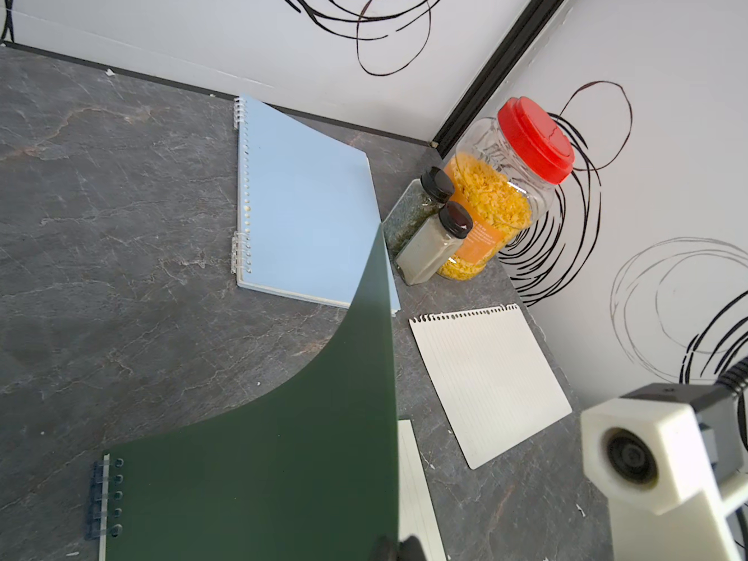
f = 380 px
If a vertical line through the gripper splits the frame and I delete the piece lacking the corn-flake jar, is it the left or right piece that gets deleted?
Left.

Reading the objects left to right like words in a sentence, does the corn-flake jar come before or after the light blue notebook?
After.

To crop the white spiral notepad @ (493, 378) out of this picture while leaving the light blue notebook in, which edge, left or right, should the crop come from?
Right.

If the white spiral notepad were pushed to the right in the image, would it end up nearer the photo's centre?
No.

